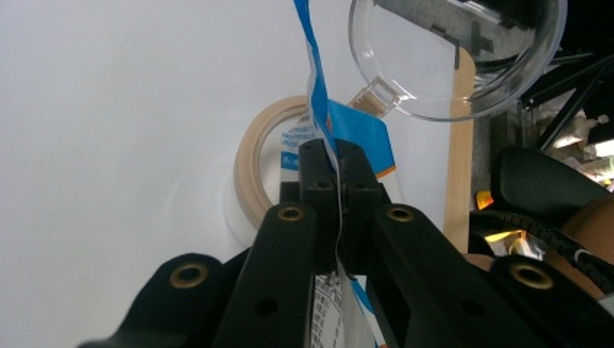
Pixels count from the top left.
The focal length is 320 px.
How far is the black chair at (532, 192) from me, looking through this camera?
~37.2 cm
